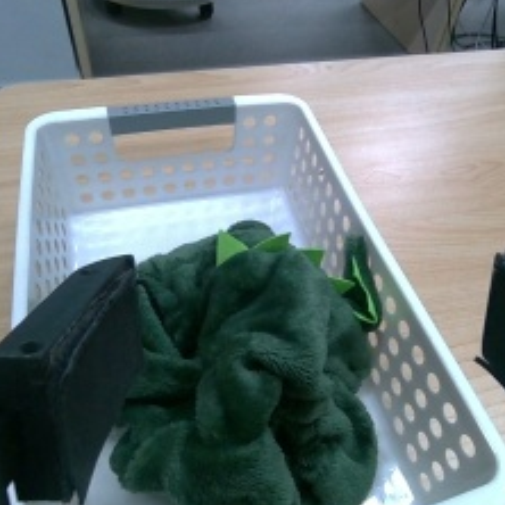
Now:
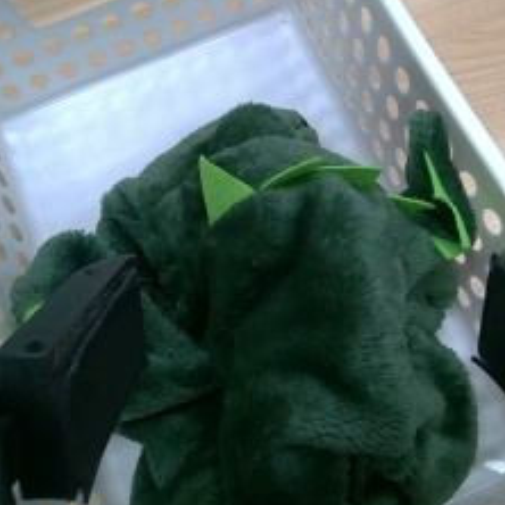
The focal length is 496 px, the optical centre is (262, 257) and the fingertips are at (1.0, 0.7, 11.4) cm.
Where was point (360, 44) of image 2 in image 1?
[324, 205]
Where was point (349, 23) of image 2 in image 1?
[319, 193]
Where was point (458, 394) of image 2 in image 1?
[363, 434]
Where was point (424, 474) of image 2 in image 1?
[331, 474]
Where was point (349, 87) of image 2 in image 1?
[315, 235]
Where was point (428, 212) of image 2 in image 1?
[352, 296]
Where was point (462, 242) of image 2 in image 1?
[373, 318]
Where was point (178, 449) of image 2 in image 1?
[155, 425]
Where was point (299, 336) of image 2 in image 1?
[262, 314]
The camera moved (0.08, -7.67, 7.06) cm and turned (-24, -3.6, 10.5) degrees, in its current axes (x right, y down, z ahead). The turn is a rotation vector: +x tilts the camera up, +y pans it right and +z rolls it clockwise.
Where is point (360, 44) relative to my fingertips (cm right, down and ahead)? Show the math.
Match in image 1: (324, 205)
Lens distortion: small
With the camera's turn undone = (324, 205) rotated by (24, 3.6, -10.5) degrees = (335, -46)
Shift in y = -46 - 44 = -90 px
Pixels from centre = -46 - 257 = -303 px
Depth = (focal length · move down - pixels from centre · move ahead) / shift = (496 · (-7.67) - (-303) · 7.06) / (-90) = (-3804.32 - (-2139.18)) / (-90) = -1665.14 / (-90) = 18.5 cm
Right of the camera = (x - centre x) · depth / focal length = (360 - 262) · 18.5 / 496 = 3.7 cm
Down from the camera = (y - centre y) · depth / focal length = (44 - 257) · 18.5 / 496 = -7.9 cm
Offset = (right, down, depth) - fingertips = (3.7, -7.9, 18.5) - (1.0, 0.7, 11.4) = (2.7, -8.6, 7.1) cm
Would closing now pinch that exact spot? no
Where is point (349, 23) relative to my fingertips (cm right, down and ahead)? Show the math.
Match in image 1: (319, 193)
Lens distortion: small
With the camera's turn undone = (319, 193) rotated by (24, 3.6, -10.5) degrees = (327, -61)
Shift in y = -61 - 23 = -84 px
Pixels from centre = -61 - 257 = -318 px
Depth = (focal length · move down - pixels from centre · move ahead) / shift = (496 · (-7.67) - (-318) · 7.06) / (-84) = (-3804.32 - (-2245.08)) / (-84) = -1559.24 / (-84) = 18.6 cm
Right of the camera = (x - centre x) · depth / focal length = (349 - 262) · 18.6 / 496 = 3.3 cm
Down from the camera = (y - centre y) · depth / focal length = (23 - 257) · 18.6 / 496 = -8.8 cm
Offset = (right, down, depth) - fingertips = (3.3, -8.8, 18.6) - (1.0, 0.7, 11.4) = (2.3, -9.5, 7.2) cm
Would closing now pinch that exact spot? no
